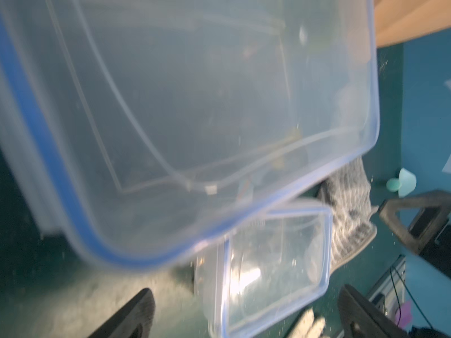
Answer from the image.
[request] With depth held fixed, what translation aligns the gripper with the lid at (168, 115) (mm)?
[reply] Before approaching the lid at (168, 115), the arm must first move 59 mm to the left and 64 mm up.
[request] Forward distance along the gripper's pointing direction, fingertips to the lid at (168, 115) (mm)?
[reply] Along the gripper's pointing direction, the lid at (168, 115) lies ahead of the fingertips by 87 mm.
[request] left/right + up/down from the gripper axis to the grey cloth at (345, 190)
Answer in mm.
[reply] The alignment correction needed for the grey cloth at (345, 190) in the gripper frame is 156 mm to the right and 59 mm down.
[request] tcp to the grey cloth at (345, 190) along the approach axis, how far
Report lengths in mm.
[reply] The fingertips would draw even with the grey cloth at (345, 190) after a forward move of 195 mm.
